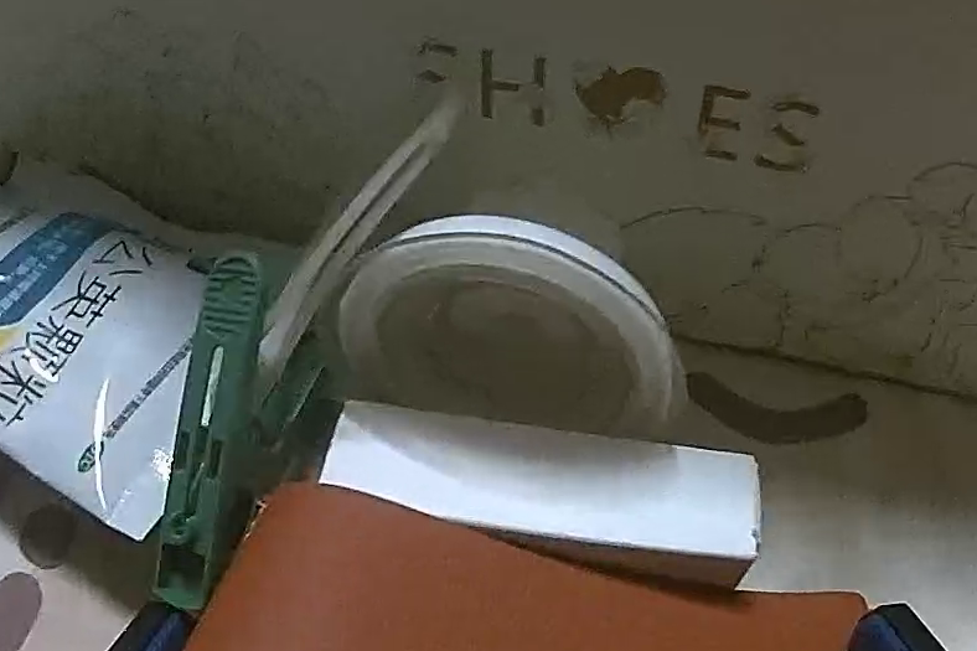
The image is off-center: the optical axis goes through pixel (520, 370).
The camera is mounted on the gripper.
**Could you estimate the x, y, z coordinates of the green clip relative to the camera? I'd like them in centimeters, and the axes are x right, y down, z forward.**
[-4.6, 0.6, 10.3]

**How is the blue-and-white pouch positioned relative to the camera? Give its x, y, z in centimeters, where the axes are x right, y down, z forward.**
[-7.9, -0.8, 11.3]

